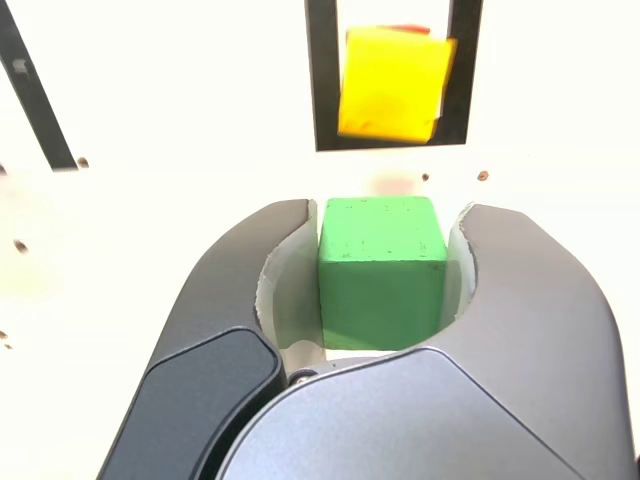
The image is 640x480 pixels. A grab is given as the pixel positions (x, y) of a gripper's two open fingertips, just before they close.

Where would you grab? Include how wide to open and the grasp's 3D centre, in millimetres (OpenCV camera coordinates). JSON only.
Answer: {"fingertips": [[318, 72], [451, 84]], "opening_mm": 63, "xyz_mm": [32, -77, 185]}

